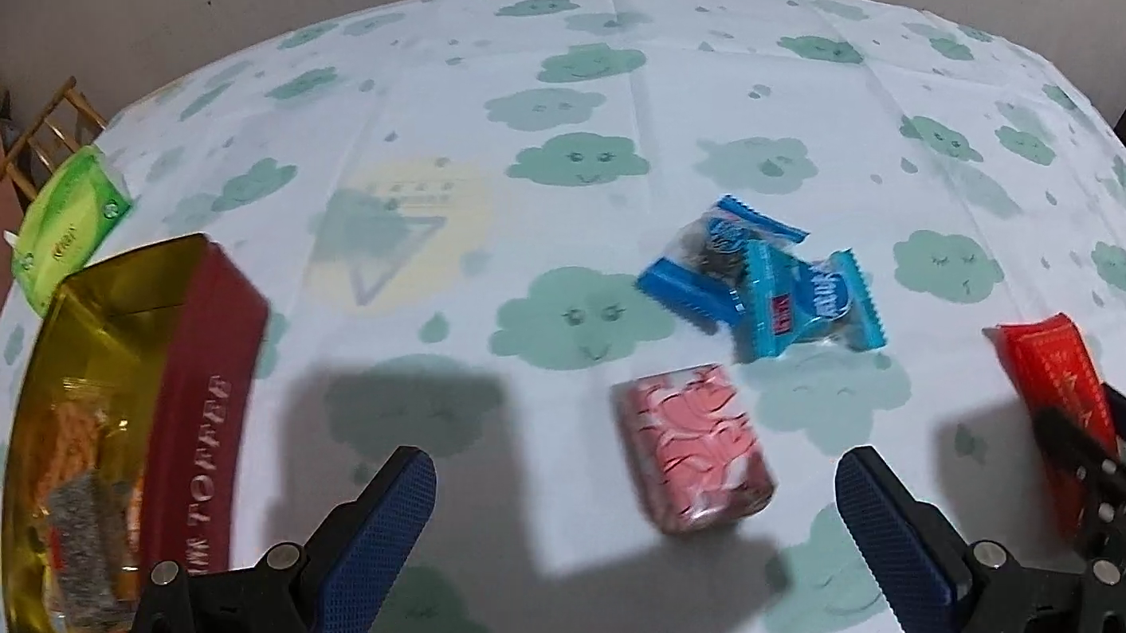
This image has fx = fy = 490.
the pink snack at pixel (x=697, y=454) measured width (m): 0.04
